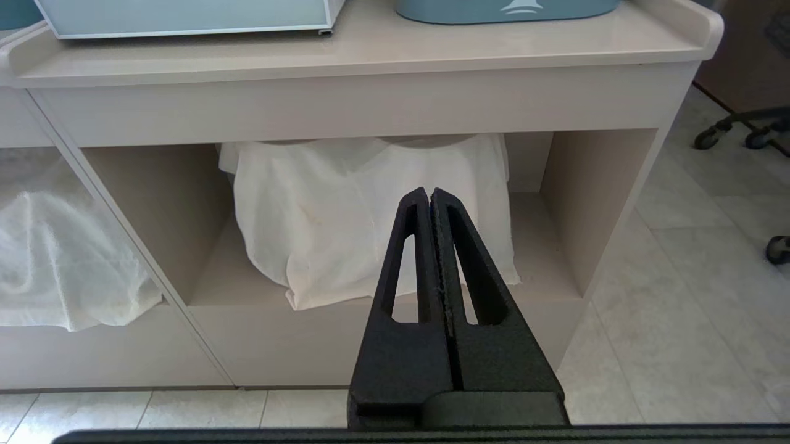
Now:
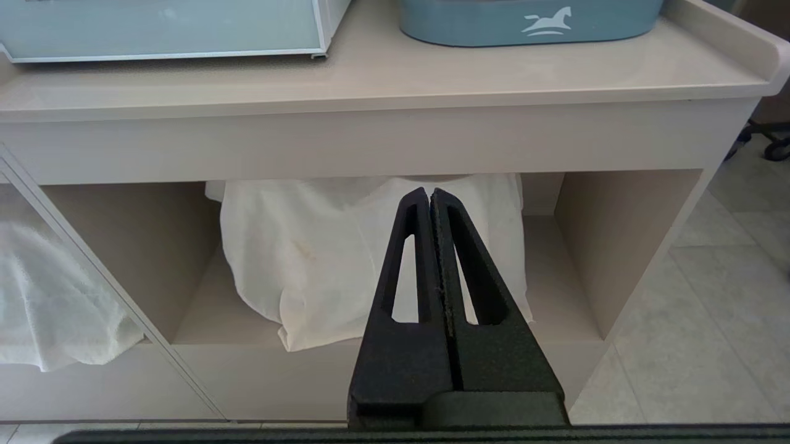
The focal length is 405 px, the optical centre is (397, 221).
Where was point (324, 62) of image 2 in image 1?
[330, 38]
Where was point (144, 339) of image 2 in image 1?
[162, 301]
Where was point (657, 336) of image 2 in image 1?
[640, 309]
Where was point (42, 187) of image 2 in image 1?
[82, 149]
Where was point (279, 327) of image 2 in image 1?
[286, 289]
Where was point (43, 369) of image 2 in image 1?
[70, 329]
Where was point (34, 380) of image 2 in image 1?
[61, 342]
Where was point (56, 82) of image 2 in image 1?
[98, 54]
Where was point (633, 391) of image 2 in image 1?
[616, 358]
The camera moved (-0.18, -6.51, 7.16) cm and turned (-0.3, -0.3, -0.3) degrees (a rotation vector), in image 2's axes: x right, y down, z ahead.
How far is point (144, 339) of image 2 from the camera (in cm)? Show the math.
Same point in image 1: (162, 301)
Lens distortion: small
Without the rotation = (162, 301) rotated by (0.3, 0.3, 0.3) degrees = (165, 297)
Disparity in y = 297 - 339 = -42 px
Pixels from centre = 297 - 221 = 76 px
Depth = (focal length * move down - pixels from centre * move ahead) / disparity = (405 * (-6.51) - 76 * 7.16) / (-42) = (-2636.55 - 544.16) / (-42) = -3180.71 / (-42) = 75.7 cm
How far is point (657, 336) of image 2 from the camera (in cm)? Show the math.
Same point in image 1: (640, 309)
Lens distortion: small
Without the rotation = (640, 309) rotated by (0.3, 0.3, 0.3) degrees = (642, 308)
Disparity in y = 308 - 336 = -28 px
Pixels from centre = 308 - 221 = 87 px
Depth = (focal length * move down - pixels from centre * move ahead) / disparity = (405 * (-6.51) - 87 * 7.16) / (-28) = (-2636.55 - 622.92) / (-28) = -3259.47 / (-28) = 116.4 cm
